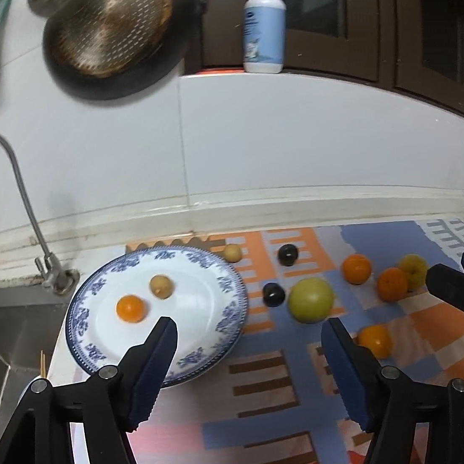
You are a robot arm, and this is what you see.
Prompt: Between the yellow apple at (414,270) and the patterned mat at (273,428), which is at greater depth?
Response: yellow apple

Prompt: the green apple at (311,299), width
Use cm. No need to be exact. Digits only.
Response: 5

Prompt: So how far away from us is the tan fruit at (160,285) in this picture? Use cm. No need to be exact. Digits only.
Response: 28

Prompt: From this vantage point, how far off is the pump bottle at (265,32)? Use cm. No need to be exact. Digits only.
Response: 26

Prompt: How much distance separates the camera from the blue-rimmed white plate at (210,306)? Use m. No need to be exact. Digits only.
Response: 0.28

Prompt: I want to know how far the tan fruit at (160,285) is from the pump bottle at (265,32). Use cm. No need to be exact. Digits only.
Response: 36

